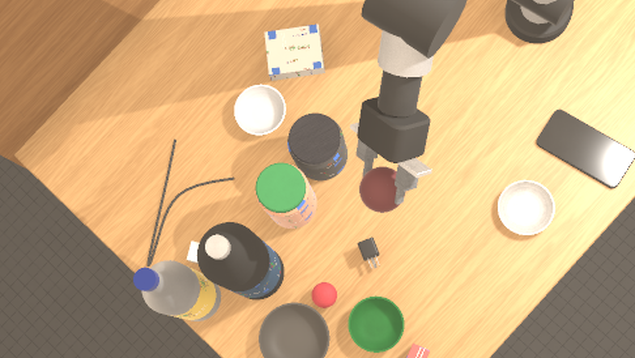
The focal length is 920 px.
* **dist the phone @ x=586, y=148 to the bowl @ x=525, y=207 (centimeters):** 13
* **est. distance pixel x=275, y=122 to pixel x=367, y=333 (centimeters):** 37
* **the bowl @ x=525, y=207 depth value (centimeters):** 144
* **the phone @ x=586, y=148 observed depth (centimeters):** 145
